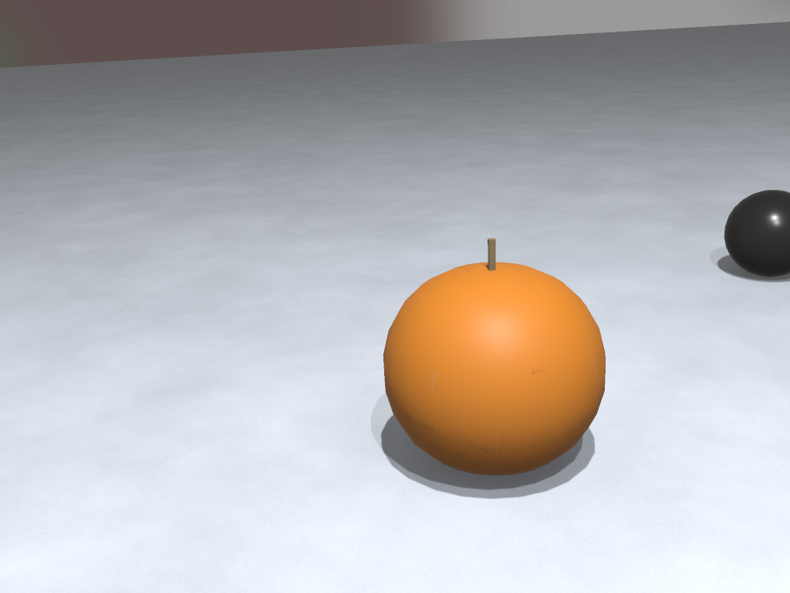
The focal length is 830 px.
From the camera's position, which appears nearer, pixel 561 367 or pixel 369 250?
pixel 561 367

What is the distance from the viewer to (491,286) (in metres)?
0.256

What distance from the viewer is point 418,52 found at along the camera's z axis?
3.349 metres

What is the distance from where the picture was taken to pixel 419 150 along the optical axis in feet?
3.114

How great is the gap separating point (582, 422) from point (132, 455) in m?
0.162

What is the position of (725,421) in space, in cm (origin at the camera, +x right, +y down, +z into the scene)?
(12.2, 4.6, 30.5)

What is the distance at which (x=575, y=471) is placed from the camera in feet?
0.910

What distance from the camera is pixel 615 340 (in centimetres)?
38.4

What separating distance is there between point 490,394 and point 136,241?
429 mm

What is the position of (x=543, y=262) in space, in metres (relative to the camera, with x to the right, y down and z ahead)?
(0.091, -0.021, 0.508)

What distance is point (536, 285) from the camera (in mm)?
258

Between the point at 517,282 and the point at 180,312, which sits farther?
the point at 180,312

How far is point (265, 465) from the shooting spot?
0.290m

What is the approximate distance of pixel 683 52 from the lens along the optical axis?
2493 mm

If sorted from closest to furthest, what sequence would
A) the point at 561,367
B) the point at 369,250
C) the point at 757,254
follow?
the point at 561,367
the point at 757,254
the point at 369,250

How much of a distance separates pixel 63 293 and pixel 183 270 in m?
0.073

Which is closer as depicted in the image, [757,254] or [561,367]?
[561,367]

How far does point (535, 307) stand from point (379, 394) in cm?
11.0

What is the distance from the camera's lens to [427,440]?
0.850 ft

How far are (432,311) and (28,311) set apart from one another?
30.2cm

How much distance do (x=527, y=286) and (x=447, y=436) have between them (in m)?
0.052

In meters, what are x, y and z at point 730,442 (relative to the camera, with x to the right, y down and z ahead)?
(0.118, 0.051, 0.291)

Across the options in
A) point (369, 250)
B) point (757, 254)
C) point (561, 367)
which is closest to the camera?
point (561, 367)
